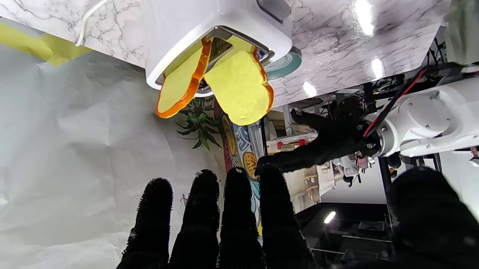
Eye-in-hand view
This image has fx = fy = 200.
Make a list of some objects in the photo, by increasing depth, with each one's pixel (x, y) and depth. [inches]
1. white toaster: [175, 29]; 9.6 in
2. yellow toy bread slice: [179, 87]; 10.0 in
3. yellow toy bread slice: [239, 84]; 11.8 in
4. teal round object: [289, 63]; 24.7 in
5. green potted plant: [199, 124]; 45.1 in

